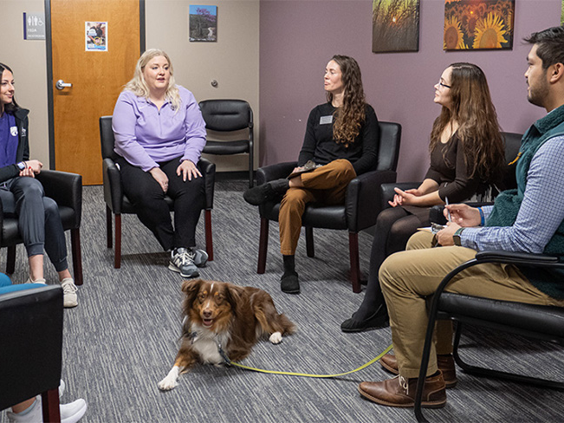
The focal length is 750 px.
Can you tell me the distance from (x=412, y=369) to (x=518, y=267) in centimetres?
49

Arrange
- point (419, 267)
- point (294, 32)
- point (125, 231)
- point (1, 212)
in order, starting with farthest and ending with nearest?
1. point (294, 32)
2. point (125, 231)
3. point (1, 212)
4. point (419, 267)

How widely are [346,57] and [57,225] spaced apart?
1837 mm

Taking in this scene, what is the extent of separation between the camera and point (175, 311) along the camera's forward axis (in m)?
3.62

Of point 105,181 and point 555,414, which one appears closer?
point 555,414

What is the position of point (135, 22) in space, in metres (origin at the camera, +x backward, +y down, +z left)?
(-7.21, -1.84, 1.42)

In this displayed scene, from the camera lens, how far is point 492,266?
2.44 m

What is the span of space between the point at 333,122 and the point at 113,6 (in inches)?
143

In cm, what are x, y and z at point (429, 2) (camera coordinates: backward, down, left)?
(-460, -124, -87)

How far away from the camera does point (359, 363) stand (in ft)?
9.96

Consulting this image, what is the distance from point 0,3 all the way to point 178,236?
3.81 metres

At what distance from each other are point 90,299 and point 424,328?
1877 millimetres

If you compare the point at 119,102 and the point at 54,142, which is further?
the point at 54,142

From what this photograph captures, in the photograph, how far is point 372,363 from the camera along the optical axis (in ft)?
9.94

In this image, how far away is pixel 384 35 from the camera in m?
5.07

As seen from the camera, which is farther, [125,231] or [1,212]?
[125,231]

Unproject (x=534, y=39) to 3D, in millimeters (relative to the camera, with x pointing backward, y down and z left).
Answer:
(-2501, -548, -797)

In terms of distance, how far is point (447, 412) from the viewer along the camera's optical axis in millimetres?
2609

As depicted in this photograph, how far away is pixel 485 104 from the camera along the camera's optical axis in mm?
3457

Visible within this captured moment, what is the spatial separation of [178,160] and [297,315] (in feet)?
4.39

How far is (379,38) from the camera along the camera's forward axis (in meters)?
5.14

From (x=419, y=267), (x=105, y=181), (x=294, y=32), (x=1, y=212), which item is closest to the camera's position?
(x=419, y=267)

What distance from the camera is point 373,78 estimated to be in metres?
5.28
